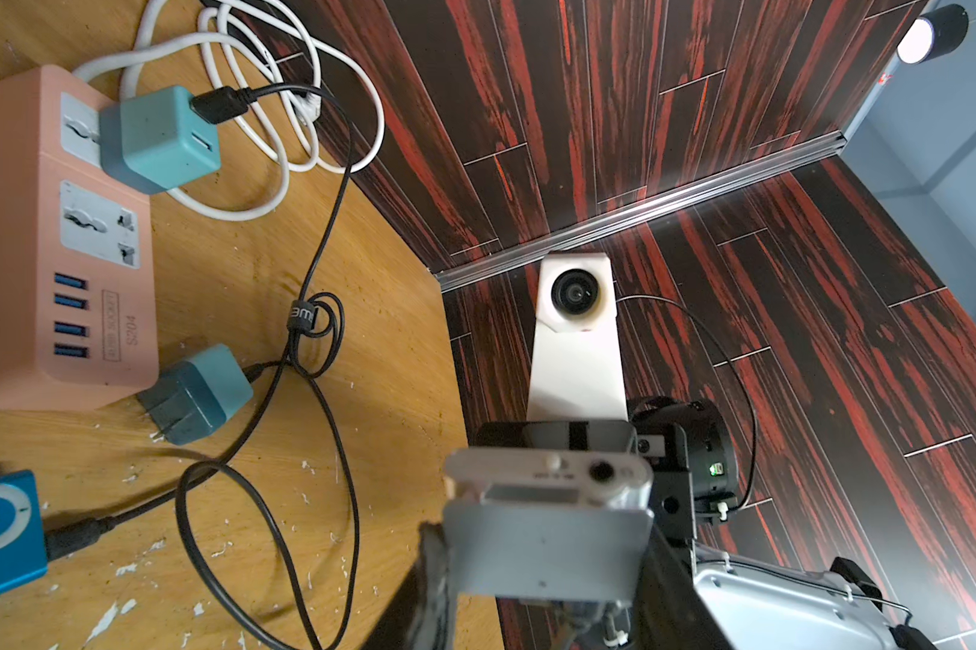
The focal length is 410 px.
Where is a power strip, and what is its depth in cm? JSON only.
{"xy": [63, 328], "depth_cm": 17.7}
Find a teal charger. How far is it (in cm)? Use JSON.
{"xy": [159, 143], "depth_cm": 21.6}
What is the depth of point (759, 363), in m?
0.766
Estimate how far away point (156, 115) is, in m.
0.220
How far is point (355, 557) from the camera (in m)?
0.355
